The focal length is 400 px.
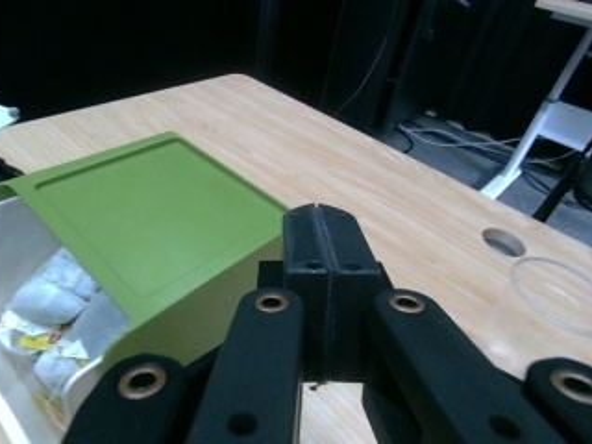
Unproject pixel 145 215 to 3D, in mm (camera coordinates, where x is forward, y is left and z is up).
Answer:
(233, 89, 4)

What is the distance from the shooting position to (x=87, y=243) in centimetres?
20.7

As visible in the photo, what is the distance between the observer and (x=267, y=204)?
0.861 ft

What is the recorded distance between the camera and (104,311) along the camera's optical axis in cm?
22.8

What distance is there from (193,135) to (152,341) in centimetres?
42.4

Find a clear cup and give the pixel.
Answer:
[567, 298]

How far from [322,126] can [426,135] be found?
164.0 cm

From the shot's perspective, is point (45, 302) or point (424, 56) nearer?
point (45, 302)

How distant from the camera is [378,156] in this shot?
604mm

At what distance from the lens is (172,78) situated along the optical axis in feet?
4.627

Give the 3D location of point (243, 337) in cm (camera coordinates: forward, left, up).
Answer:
(6.3, 0.8, -1.8)

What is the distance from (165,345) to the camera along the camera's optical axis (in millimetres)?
199

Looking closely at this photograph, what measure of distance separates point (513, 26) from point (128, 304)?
2.232 m

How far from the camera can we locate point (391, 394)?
0.072 m

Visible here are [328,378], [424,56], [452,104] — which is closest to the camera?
[328,378]

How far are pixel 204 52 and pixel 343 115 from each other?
2.073ft

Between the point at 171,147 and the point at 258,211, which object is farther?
the point at 171,147

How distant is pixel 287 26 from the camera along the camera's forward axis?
5.227 feet
